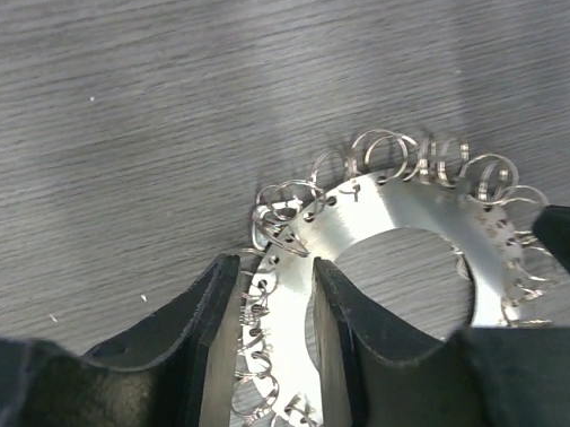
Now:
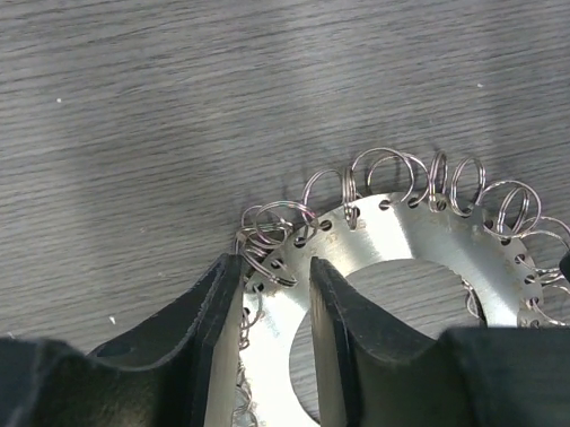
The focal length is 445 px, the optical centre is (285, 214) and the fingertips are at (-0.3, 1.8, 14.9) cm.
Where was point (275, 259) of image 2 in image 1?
[288, 234]
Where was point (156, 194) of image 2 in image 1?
[180, 180]
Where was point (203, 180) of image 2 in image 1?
[222, 165]
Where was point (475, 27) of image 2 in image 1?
[452, 21]
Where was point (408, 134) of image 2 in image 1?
[398, 117]
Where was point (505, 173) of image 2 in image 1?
[485, 148]
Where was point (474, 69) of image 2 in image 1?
[453, 57]
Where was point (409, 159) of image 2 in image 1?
[401, 139]
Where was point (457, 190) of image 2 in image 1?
[445, 164]
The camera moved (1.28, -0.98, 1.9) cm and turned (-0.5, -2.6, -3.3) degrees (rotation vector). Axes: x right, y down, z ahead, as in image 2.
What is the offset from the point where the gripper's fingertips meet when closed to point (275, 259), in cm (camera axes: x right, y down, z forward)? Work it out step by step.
Match in image 1: (288, 234)
Lens distortion: small
With the camera's turn undone = (288, 234) rotated by (0.5, 2.6, 3.3) degrees = (307, 231)
Disparity in x = 307 - 275 = 32 px
Pixels from centre = 307 - 285 = 22 px
Depth = (focal length · move right - pixels from centre · move ahead) / disparity = (445 · 1.28 - 22 · 1.9) / 32 = (569.6 - 41.8) / 32 = 527.8 / 32 = 16.5 cm
Right of the camera = (x - centre x) · depth / focal length = (275 - 285) · 16.5 / 445 = -0.4 cm
Down from the camera = (y - centre y) · depth / focal length = (259 - 214) · 16.5 / 445 = 1.7 cm
From the fingertips = (right, down, depth) - fingertips = (-0.4, 1.7, 16.5) - (-0.3, 1.8, 14.9) = (-0.1, -0.1, 1.6) cm
Is that point where the fingertips would close? maybe
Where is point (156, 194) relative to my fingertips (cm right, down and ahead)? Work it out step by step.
Match in image 1: (180, 180)
Lens distortion: small
With the camera's turn undone = (180, 180) rotated by (0.5, 2.6, 3.3) degrees = (203, 171)
Disparity in x = 203 - 156 = 47 px
Pixels from centre = 203 - 285 = -82 px
Depth = (focal length · move right - pixels from centre · move ahead) / disparity = (445 · 1.28 - (-82) · 1.9) / 47 = (569.6 - (-155.8)) / 47 = 725.4 / 47 = 15.4 cm
Right of the camera = (x - centre x) · depth / focal length = (156 - 285) · 15.4 / 445 = -4.5 cm
Down from the camera = (y - centre y) · depth / focal length = (194 - 214) · 15.4 / 445 = -0.7 cm
From the fingertips = (right, down, depth) - fingertips = (-4.5, -0.7, 15.4) - (-0.3, 1.8, 14.9) = (-4.2, -2.5, 0.5) cm
Is that point where the fingertips would close? no
